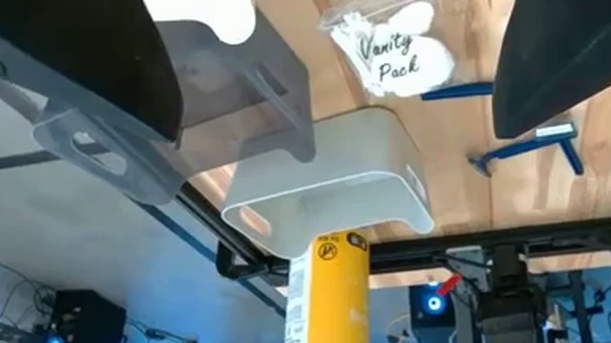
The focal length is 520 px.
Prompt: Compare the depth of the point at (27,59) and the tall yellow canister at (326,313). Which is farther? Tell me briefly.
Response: The tall yellow canister at (326,313) is the farther one.

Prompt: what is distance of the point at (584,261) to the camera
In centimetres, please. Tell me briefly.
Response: I'd say 76.0 cm.

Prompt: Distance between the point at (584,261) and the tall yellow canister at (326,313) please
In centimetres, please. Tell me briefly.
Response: Roughly 44.1 cm.

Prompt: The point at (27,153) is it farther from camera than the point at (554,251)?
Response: yes

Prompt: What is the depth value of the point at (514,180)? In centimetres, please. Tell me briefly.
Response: About 59.6 cm.

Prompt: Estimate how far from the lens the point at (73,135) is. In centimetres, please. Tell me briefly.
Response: Its depth is about 45.9 cm.

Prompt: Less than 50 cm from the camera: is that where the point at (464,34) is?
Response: yes

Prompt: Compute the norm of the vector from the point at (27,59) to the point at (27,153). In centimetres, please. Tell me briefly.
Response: Estimated: 238.2 cm.

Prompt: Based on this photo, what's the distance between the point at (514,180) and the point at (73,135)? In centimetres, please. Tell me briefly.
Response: It comes to 46.4 cm.

